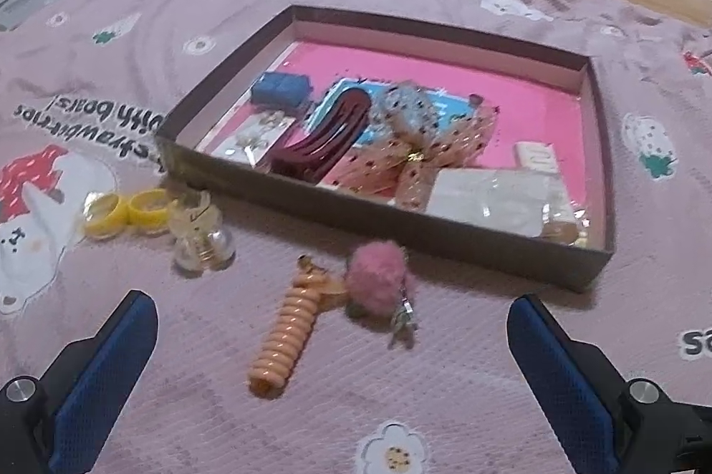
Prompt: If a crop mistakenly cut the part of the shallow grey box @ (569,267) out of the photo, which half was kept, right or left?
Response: Left

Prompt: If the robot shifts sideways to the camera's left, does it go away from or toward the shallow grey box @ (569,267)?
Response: Away from

